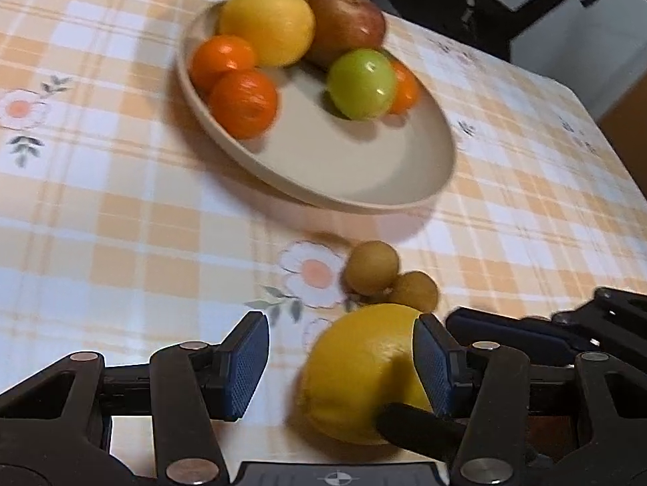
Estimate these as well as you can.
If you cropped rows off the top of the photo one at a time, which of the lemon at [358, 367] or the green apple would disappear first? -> the green apple
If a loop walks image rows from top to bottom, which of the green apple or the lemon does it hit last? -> the lemon
